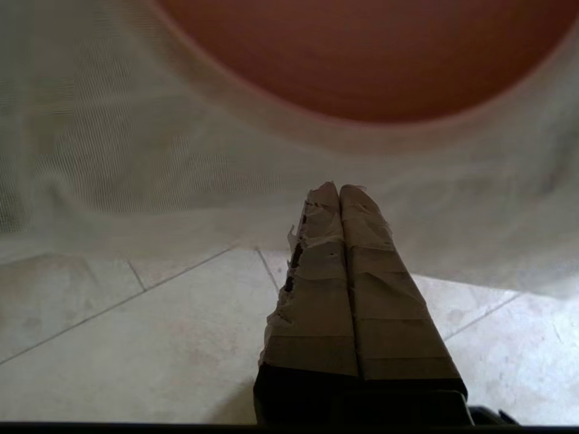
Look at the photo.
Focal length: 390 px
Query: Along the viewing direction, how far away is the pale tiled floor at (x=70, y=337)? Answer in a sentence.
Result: I'd say 59 cm.
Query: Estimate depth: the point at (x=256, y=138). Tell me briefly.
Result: 16 cm from the camera.
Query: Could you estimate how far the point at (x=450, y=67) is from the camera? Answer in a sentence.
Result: It's roughly 17 cm from the lens.
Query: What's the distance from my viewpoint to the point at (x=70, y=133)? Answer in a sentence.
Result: I'd say 15 cm.
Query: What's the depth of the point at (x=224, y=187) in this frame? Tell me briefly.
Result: 17 cm.
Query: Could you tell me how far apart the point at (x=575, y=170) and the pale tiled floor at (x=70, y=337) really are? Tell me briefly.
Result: approx 64 cm
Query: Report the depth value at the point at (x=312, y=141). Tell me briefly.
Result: Roughly 16 cm.
